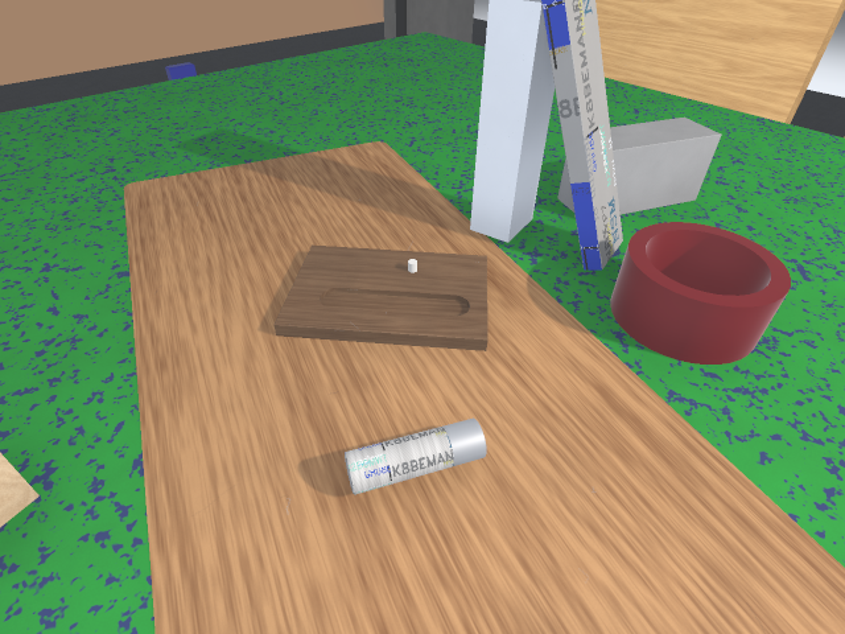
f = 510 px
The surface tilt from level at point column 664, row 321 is 90°.
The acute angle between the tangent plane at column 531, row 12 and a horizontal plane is 90°.
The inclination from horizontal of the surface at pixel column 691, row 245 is 90°.
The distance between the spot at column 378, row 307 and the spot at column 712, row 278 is 0.246 m.
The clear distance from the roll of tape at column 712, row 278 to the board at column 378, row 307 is 0.090 m.
